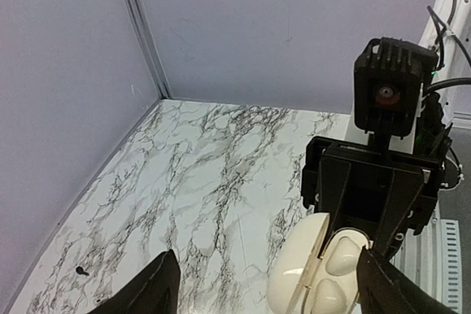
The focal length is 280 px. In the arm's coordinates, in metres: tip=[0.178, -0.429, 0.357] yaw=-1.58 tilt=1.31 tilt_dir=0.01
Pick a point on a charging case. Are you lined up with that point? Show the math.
Charging case: at (307, 283)
Where the gripper would land if lowered straight down: (272, 279)
Offset right in the image ~ 0.015 m
Offset up in the image ~ 0.001 m
Image right, in the arm's axes = (cos(yaw), sin(yaw)) = (cos(-1.58), sin(-1.58)) = (-0.009, -1.000)
Image up, in the arm's axes = (-sin(yaw), cos(yaw)) = (1.000, -0.009)
Move = offset right * image right + offset up * image up = 0.015 * (-0.009, -1.000) + 0.001 * (1.000, -0.009) = (0.001, -0.015) m
Target = tip + move = (0.178, -0.429) + (0.001, -0.015) = (0.179, -0.444) m
Distance to move = sqrt(0.001**2 + (-0.015)**2) = 0.015 m
Lined up (within 0.02 m)? 0.015 < 0.02, so yes
